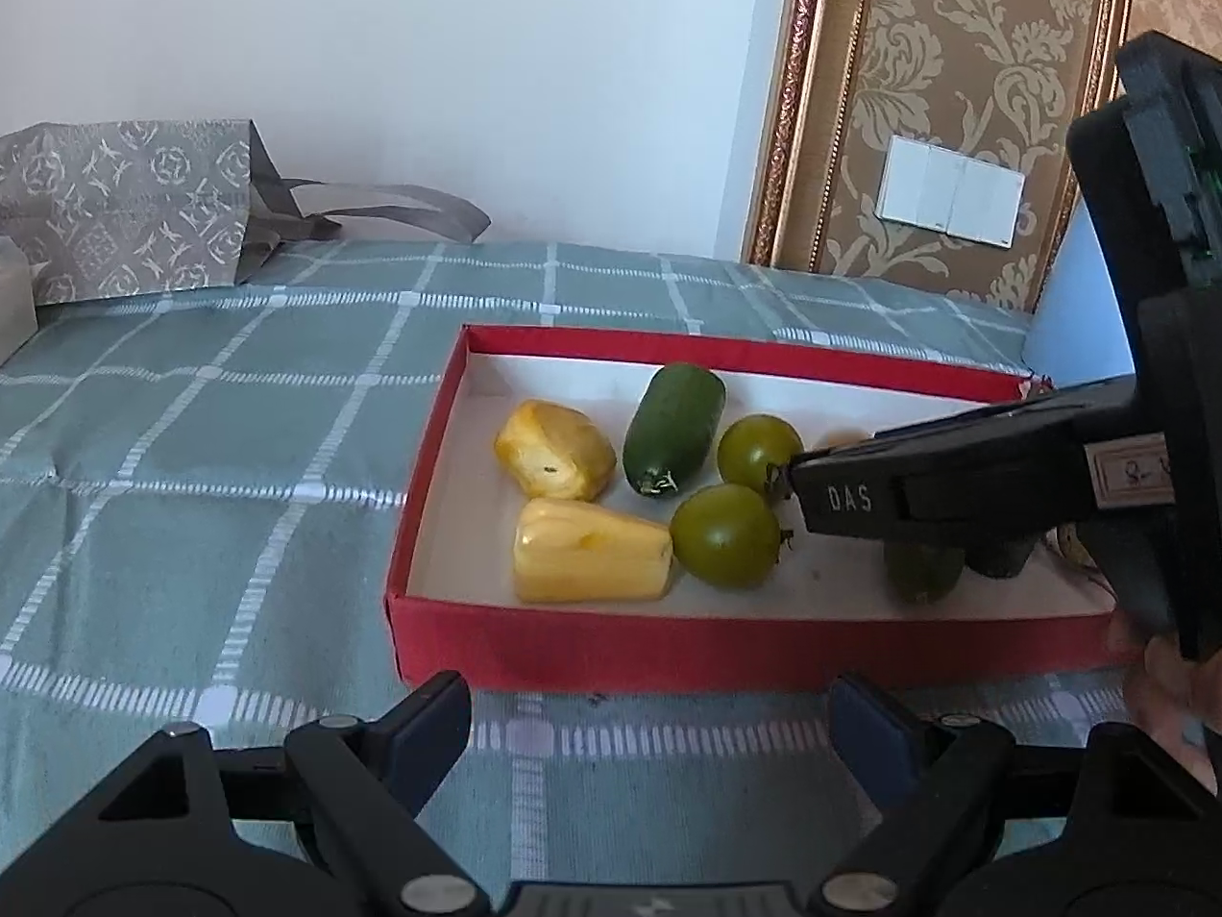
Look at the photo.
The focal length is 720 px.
Q1. A point one quarter of the way from the dark green fruit at <924, 573> toward the cucumber lies on which side of the dark green fruit at <924, 573>, left or right?
A1. Left.

Q2. Which arrow key, left or right, moves a cursor on this image from the dark green fruit at <924, 573> toward the cucumber?
A2. Left.

Q3. Counting pixel columns from the left edge, does the patterned grey paper bag at <112, 203> come before the middle column?
A3. Yes.

Q4. If you crop this photo from the top edge downward, is the dark green fruit at <924, 573> the last of the two to be cut away, compared with the cucumber?
A4. Yes.

